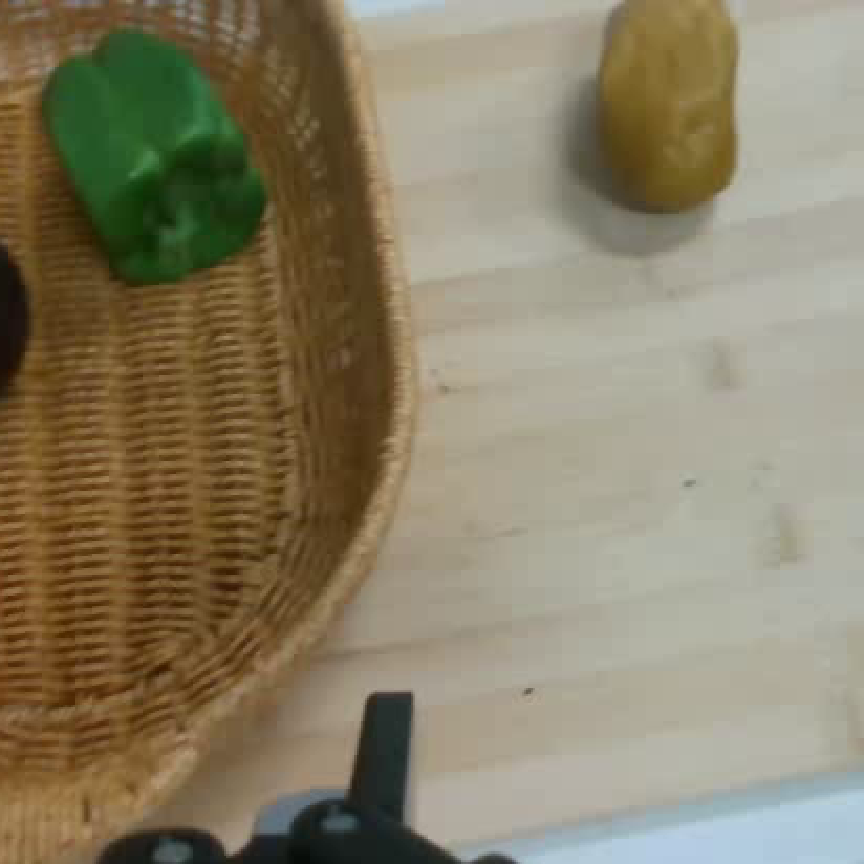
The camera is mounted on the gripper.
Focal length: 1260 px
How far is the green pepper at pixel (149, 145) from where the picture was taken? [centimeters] It's about 44.4 centimeters away.
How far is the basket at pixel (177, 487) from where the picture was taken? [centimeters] It's about 46.3 centimeters away.
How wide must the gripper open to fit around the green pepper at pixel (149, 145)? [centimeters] Close to 6.0 centimeters.
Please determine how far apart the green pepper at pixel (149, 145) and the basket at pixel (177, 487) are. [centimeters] Around 12.0 centimeters, point to point.
